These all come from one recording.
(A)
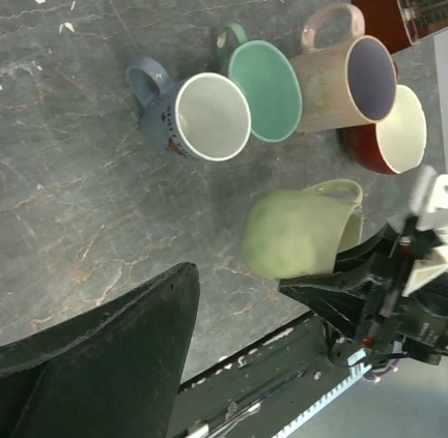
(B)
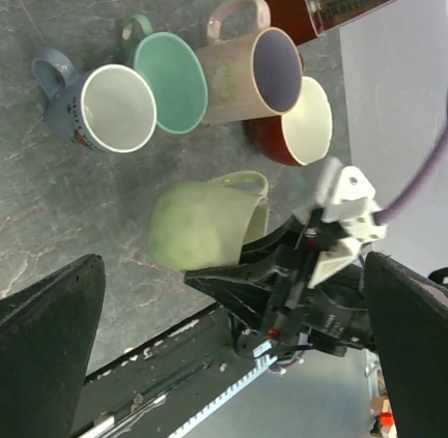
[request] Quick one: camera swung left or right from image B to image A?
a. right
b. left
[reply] b. left
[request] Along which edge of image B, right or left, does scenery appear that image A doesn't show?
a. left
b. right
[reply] b. right
